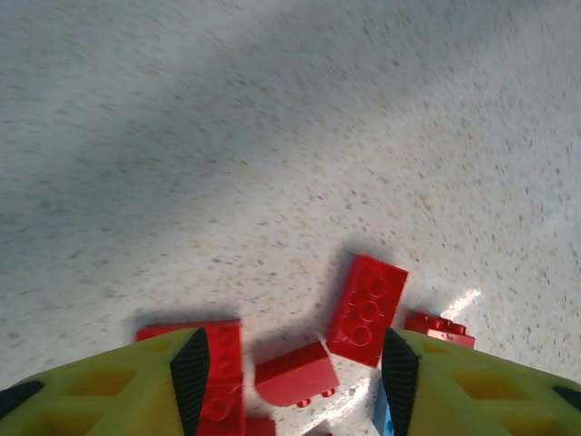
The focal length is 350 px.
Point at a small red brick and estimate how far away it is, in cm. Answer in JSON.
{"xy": [295, 372], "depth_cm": 20.4}
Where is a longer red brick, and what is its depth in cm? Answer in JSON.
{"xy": [368, 296], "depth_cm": 22.0}
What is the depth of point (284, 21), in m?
0.251
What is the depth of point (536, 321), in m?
0.250
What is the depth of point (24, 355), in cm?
22.3
